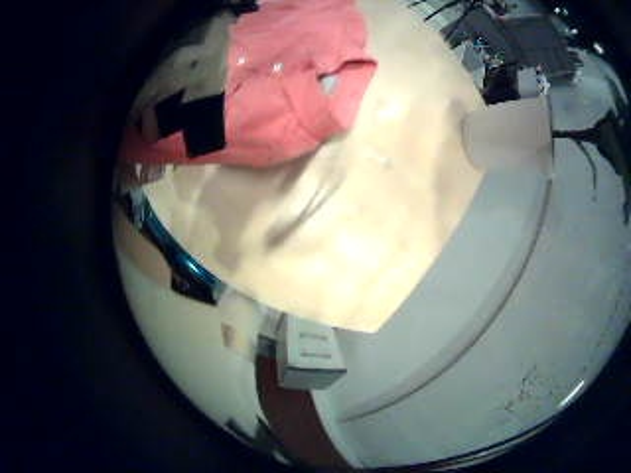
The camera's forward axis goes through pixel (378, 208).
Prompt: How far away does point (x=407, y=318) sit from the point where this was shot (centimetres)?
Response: That's 72.0 centimetres.

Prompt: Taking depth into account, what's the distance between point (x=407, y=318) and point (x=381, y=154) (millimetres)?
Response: The distance is about 882 millimetres.

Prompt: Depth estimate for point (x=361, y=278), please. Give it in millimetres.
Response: I'd say 285 millimetres.

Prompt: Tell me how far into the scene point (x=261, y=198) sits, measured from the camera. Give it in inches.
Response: 7.2 inches or so.

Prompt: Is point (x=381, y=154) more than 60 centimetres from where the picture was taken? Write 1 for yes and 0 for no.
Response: 0

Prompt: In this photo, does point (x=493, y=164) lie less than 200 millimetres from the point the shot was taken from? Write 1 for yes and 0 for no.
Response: 0

